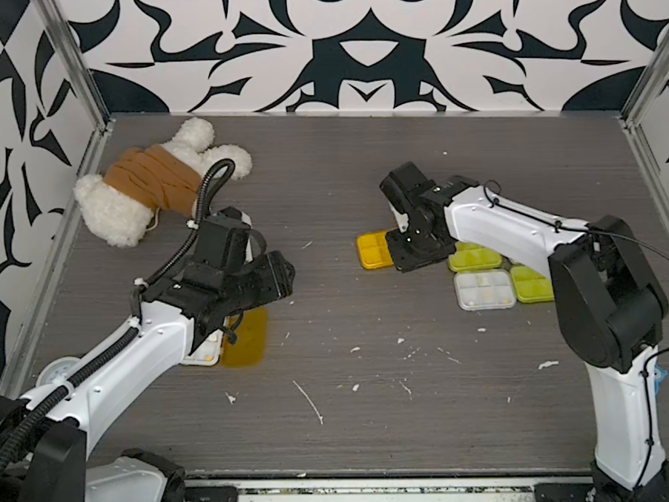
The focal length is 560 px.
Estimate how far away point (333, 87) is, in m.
1.232
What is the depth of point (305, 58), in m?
1.172
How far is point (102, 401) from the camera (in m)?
0.471
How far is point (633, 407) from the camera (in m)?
0.593
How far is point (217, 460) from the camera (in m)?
0.810
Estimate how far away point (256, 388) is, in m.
0.869
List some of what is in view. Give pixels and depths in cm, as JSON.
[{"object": "clear lid pillbox", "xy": [475, 291], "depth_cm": 96.1}]
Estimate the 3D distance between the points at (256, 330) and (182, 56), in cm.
59.9
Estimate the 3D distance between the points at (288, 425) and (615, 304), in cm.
51.7
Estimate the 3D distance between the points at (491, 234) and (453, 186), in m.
0.110
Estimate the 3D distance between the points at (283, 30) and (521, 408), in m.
0.795
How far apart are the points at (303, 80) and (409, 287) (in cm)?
50.5
